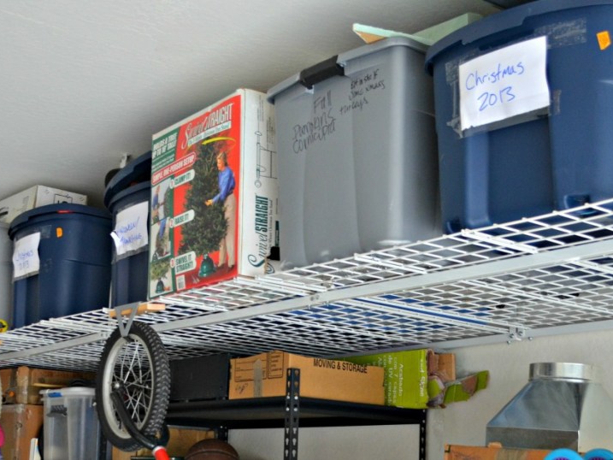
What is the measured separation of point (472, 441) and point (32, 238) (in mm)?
1770

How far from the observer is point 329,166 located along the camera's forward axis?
203 cm

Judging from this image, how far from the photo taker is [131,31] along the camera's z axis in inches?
94.2

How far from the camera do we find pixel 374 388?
2.90m

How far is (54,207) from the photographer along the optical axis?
327 cm

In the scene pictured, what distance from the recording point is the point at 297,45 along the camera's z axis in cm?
245

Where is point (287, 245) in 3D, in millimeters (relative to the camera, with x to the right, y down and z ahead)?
(-46, 39, 2147)

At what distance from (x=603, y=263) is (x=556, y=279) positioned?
0.19 metres

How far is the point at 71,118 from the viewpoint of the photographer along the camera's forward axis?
3.02 metres

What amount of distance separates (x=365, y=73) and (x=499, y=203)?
19.8 inches

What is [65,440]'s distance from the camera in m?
3.68

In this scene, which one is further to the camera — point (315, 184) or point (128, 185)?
point (128, 185)

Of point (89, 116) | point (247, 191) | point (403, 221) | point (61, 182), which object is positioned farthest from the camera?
point (61, 182)

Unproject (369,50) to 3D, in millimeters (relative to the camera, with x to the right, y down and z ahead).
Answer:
(142, -402, 1962)

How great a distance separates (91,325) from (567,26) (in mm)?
2110

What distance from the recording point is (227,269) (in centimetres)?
229

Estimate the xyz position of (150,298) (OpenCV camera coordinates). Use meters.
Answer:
(-0.47, 0.20, 2.61)

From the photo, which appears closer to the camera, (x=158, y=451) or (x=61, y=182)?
(x=158, y=451)

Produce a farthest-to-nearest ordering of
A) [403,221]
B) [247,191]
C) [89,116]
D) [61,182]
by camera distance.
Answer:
[61,182], [89,116], [247,191], [403,221]

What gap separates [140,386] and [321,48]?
3.78ft

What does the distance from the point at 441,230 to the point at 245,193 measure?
616mm

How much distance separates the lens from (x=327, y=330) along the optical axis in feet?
9.28
